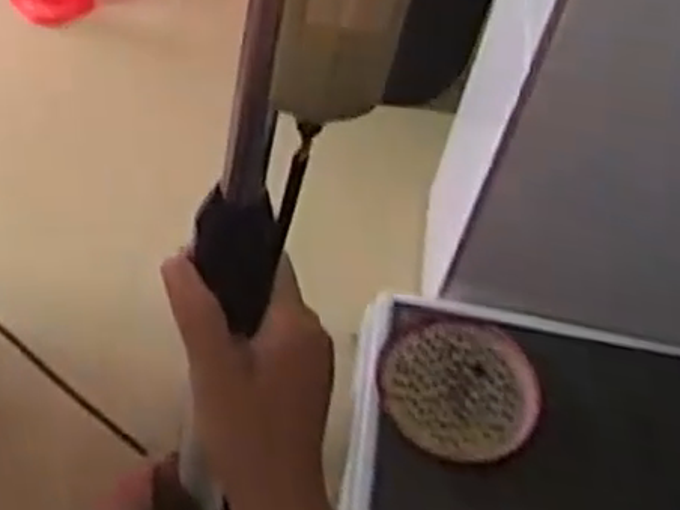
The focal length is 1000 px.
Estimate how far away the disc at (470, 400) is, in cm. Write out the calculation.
Edges: (378, 391), (541, 391)
Real size ~ 14.7 cm
Apparent size = 541 - 378 = 163 px
Depth = focal length * real size / apparent size = 1000 * 14.7 / 163 = 90.2 cm
